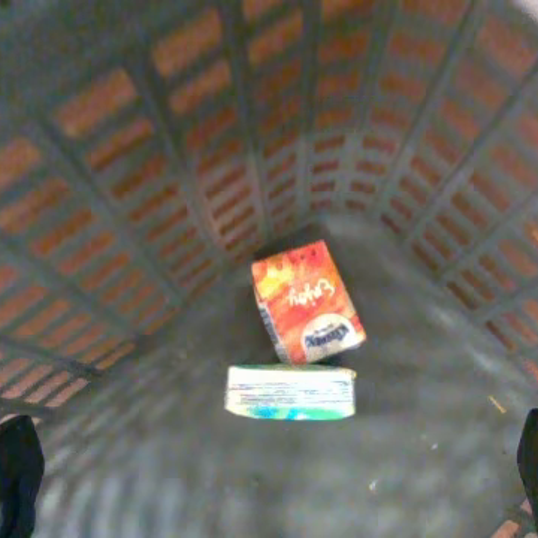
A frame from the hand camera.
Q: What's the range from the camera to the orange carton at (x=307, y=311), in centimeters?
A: Depth: 31.8 centimeters.
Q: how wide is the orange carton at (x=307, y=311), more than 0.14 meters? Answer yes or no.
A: no
